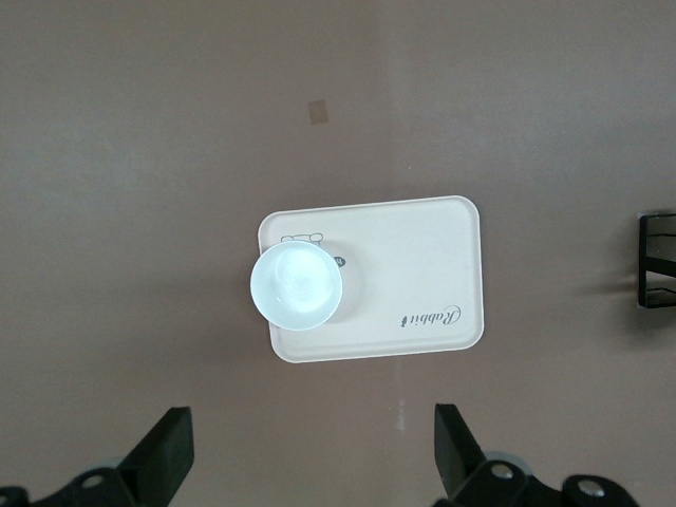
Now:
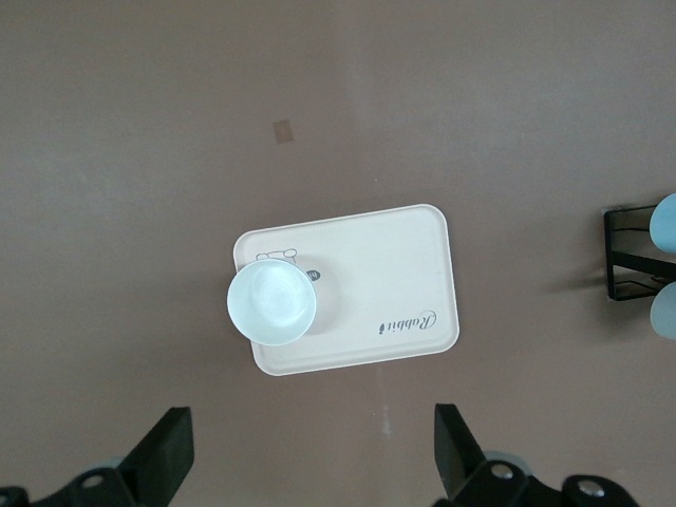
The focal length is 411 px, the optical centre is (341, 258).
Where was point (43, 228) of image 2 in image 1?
[64, 196]
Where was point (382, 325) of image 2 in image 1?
[405, 318]
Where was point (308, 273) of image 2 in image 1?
[334, 258]
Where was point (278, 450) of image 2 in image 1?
[288, 439]
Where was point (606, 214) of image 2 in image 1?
[643, 219]
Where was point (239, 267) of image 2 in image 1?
[263, 249]
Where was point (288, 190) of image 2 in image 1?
[319, 173]
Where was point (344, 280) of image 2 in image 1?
[370, 269]
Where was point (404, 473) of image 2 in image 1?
[415, 471]
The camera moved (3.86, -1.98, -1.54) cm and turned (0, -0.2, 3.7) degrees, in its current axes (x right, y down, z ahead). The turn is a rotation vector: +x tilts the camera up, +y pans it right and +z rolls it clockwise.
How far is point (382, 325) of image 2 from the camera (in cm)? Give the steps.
In image 1: (405, 318)
Lens distortion: small
With the camera's turn undone = (405, 318) rotated by (0, 0.2, -3.7) degrees = (410, 314)
Parallax in x = 410 - 382 = 28 px
Pixels from centre = 410 - 341 = 69 px
Depth = (focal length × move right - pixels from centre × move ahead) / parallax = (411 × 3.86 - 69 × (-1.54)) / 28 = (1586.46 - (-106.26)) / 28 = 1692.72 / 28 = 60.5 cm
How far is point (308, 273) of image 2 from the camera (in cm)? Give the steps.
In image 1: (334, 258)
Lens distortion: small
With the camera's turn undone = (334, 258) rotated by (0, 0.2, -3.7) degrees = (335, 258)
Parallax in x = 335 - 308 = 27 px
Pixels from centre = 335 - 341 = -6 px
Depth = (focal length × move right - pixels from centre × move ahead) / parallax = (411 × 3.86 - (-6) × (-1.54)) / 27 = (1586.46 - 9.24) / 27 = 1577.22 / 27 = 58.4 cm
